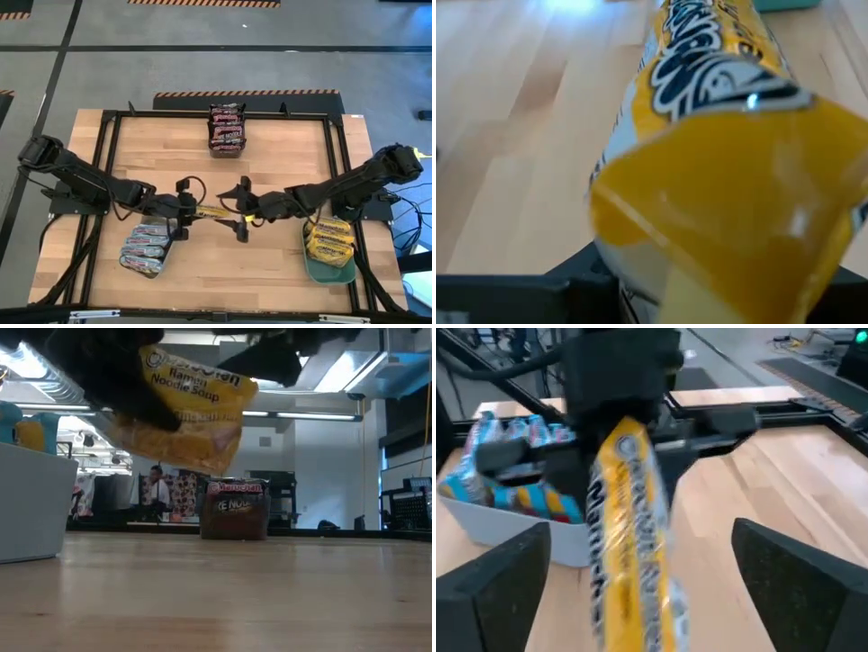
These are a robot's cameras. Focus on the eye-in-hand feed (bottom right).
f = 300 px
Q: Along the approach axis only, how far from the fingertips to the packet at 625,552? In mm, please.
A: 10 mm.
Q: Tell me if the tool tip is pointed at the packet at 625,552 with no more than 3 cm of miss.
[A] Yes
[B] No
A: [A]
